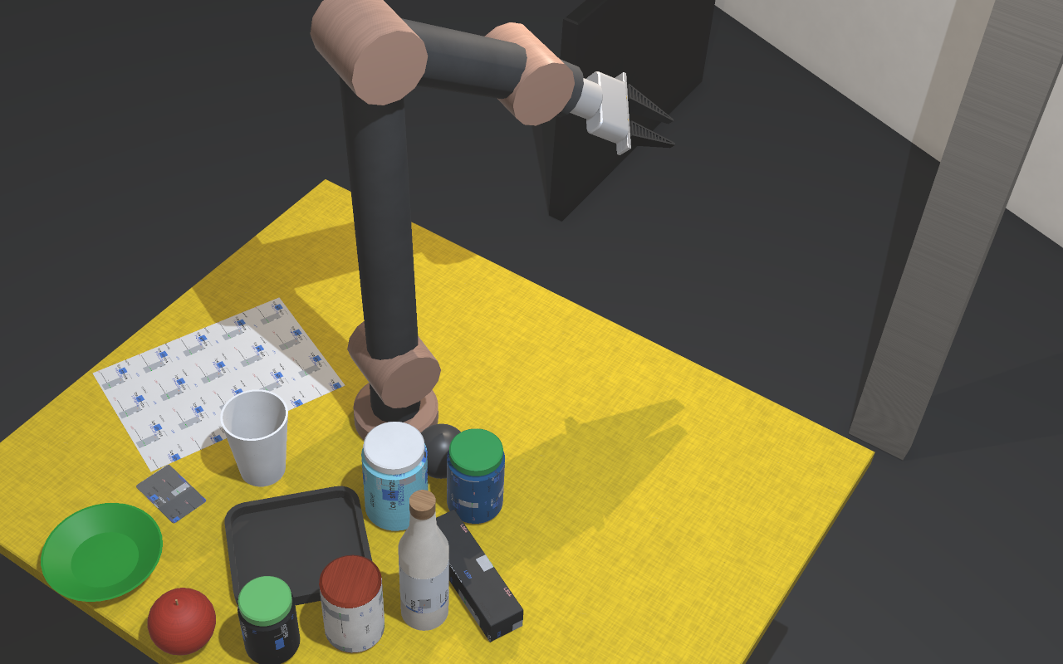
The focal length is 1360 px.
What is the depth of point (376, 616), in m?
1.629
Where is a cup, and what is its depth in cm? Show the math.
Location: (254, 423)
Endpoints: (254, 389), (254, 485)
Apparent size = 485 − 389 = 96 px
True size ≈ 13.0 cm
Distance = focal length × true size / apparent size = 1360 × 13.0 / 96 = 184.2 cm
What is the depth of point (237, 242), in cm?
345.4
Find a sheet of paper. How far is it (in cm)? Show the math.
Location: (207, 373)
Endpoints: (122, 422), (310, 338)
Apparent size = √((310 − 122)² + (422 − 338)²) = 206 px
True size ≈ 29.4 cm
Distance = focal length × true size / apparent size = 1360 × 29.4 / 206 = 194.1 cm
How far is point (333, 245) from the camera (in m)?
2.162
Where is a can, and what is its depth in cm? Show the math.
Location: (352, 603)
Endpoints: (348, 555), (355, 653)
Apparent size = √((355 − 348)² + (653 − 555)²) = 98 px
True size ≈ 12.5 cm
Distance = focal length × true size / apparent size = 1360 × 12.5 / 98 = 173.5 cm
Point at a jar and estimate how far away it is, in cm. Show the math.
Location: (268, 620)
Endpoints: (240, 624), (297, 616)
Apparent size = √((297 − 240)² + (624 − 616)²) = 58 px
True size ≈ 6.6 cm
Distance = focal length × true size / apparent size = 1360 × 6.6 / 58 = 154.8 cm
